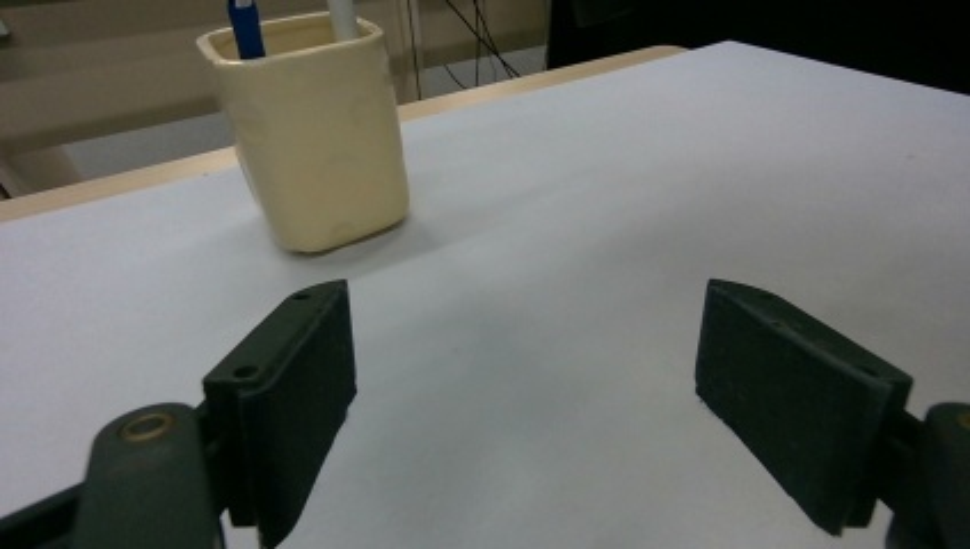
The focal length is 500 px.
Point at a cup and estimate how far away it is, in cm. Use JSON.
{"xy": [319, 149], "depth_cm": 24.9}
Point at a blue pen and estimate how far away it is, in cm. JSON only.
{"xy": [243, 24], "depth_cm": 21.2}
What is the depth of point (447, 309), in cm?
24.9
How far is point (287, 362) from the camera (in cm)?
7.1
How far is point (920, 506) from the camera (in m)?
0.061
